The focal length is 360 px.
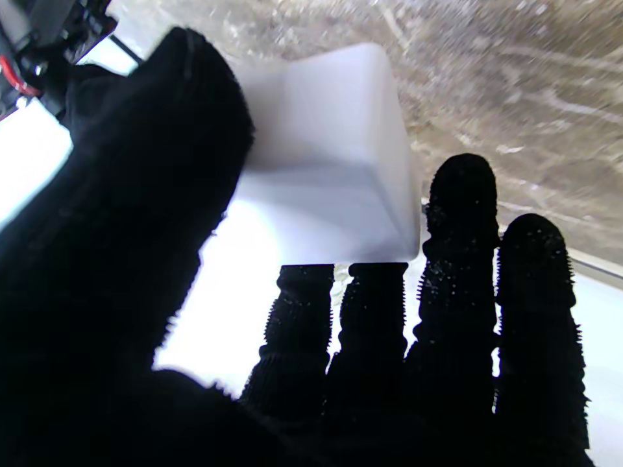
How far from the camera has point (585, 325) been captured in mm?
472

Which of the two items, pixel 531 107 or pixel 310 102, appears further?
pixel 531 107

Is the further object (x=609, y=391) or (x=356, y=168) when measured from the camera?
(x=609, y=391)

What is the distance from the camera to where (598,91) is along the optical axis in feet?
0.721

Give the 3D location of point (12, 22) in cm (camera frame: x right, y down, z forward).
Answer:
(-16.8, -11.8, 21.4)

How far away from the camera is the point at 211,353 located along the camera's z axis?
818mm

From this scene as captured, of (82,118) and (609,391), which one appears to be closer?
(82,118)

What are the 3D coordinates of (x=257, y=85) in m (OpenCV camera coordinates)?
(-0.012, -0.035, 0.086)

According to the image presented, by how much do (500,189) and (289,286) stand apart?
36.8 centimetres

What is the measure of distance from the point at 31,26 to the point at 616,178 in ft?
1.402

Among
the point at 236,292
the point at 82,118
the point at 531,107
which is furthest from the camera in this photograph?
the point at 236,292

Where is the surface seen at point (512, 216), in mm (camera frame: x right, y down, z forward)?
(266, -22, 447)

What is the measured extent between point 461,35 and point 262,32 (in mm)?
244

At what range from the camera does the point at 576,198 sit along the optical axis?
33.1 centimetres

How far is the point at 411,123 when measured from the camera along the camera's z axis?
396mm

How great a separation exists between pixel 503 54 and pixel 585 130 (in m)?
0.089

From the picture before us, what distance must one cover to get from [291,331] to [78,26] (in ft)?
0.741

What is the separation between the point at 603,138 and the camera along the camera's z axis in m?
0.250

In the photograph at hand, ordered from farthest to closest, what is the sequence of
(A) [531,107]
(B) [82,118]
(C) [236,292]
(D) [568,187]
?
(C) [236,292]
(D) [568,187]
(A) [531,107]
(B) [82,118]

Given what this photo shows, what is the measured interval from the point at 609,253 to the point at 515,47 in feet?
0.994

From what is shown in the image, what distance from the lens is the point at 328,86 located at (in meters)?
0.080

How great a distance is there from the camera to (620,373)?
0.431m

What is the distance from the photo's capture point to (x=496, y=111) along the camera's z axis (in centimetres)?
29.6
